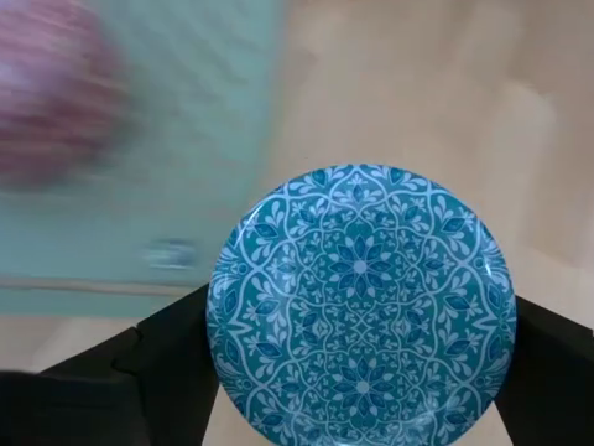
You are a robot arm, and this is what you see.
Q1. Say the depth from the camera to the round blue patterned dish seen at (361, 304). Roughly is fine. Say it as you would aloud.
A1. Three inches.

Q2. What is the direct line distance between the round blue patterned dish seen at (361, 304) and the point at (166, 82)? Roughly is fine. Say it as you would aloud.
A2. Eleven inches.

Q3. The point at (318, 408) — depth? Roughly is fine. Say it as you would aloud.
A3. Three inches.

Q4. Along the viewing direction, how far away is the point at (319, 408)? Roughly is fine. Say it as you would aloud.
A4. Three inches.

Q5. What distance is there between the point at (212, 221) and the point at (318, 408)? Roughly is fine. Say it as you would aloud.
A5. Eight inches.

